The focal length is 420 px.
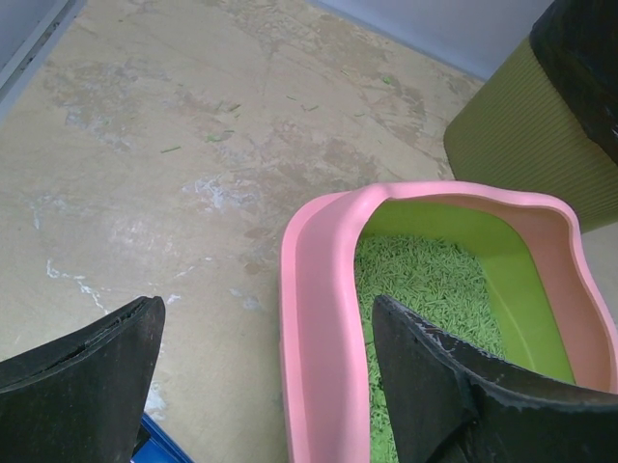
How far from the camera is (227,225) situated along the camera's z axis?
0.421 metres

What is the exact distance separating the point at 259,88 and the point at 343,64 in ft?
0.441

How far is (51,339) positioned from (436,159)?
1.569 ft

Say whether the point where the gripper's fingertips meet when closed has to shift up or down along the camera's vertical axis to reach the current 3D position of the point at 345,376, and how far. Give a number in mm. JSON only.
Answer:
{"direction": "down", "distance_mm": 66}

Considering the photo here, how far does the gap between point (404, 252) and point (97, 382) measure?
0.388 meters

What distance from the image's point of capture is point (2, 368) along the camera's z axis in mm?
77

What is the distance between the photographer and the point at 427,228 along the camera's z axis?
439mm

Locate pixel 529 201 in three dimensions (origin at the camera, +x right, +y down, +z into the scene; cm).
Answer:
(18.7, -2.6, 35.9)

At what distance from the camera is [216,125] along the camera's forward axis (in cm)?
46.3

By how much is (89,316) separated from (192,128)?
22.3cm

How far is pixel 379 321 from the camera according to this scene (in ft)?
0.444

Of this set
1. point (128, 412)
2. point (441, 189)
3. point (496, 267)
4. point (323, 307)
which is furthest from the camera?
point (496, 267)

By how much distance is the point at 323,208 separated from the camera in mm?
338

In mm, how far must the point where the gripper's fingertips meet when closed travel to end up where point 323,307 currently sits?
149

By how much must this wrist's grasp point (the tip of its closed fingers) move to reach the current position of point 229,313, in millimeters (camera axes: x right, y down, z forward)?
(-60, 51, 242)

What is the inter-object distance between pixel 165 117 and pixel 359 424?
362mm

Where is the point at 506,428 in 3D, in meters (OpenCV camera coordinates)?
(0.028, 0.028, 0.061)

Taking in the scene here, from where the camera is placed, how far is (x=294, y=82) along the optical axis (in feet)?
1.724

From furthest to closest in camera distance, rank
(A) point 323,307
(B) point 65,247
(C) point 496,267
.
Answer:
(C) point 496,267, (B) point 65,247, (A) point 323,307

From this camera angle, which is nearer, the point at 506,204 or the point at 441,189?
the point at 441,189

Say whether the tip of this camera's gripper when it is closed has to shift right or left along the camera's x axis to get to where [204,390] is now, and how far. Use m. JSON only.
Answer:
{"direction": "left", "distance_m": 0.077}

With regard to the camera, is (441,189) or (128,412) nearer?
(128,412)

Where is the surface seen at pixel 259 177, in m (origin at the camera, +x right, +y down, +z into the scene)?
(-0.055, -0.060, 0.456)

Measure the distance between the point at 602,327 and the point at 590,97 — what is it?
0.632 ft

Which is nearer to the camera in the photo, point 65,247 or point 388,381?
point 388,381

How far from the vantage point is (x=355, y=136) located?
1.720 ft

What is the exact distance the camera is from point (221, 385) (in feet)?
1.190
